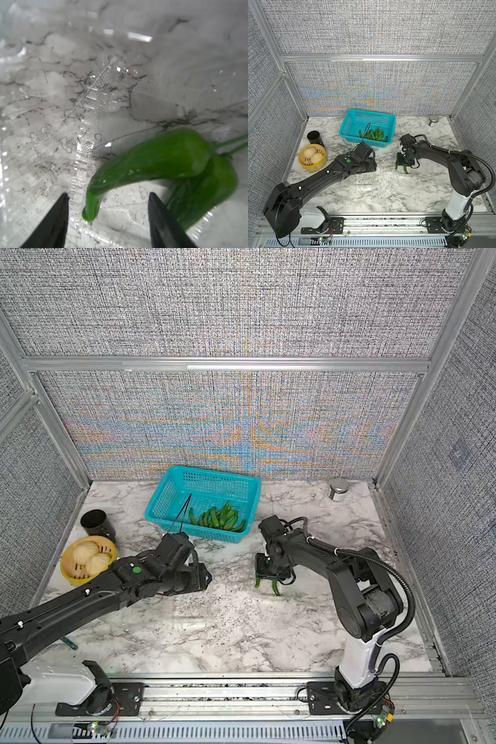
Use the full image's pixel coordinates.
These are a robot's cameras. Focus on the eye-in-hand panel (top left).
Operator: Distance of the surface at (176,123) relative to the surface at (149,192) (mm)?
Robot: approx. 53 mm
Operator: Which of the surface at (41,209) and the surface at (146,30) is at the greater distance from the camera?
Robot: the surface at (41,209)
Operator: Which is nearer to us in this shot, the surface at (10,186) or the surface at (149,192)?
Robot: the surface at (149,192)
